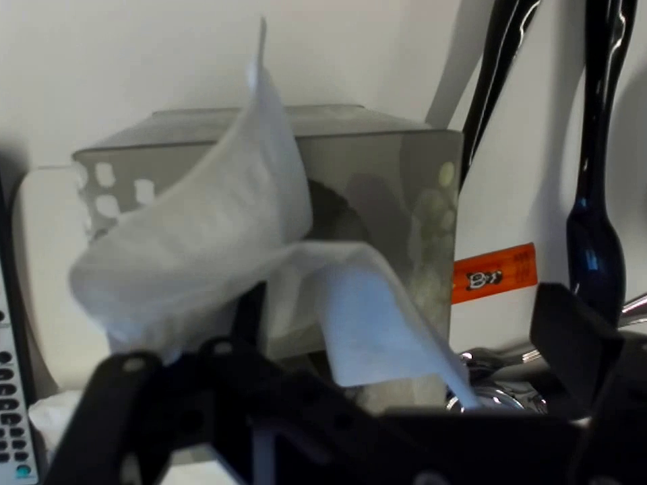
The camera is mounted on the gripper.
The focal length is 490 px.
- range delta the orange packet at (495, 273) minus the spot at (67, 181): 6.1 centimeters
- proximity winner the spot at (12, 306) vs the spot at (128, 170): the spot at (128, 170)
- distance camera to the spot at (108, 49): 24.1 centimeters
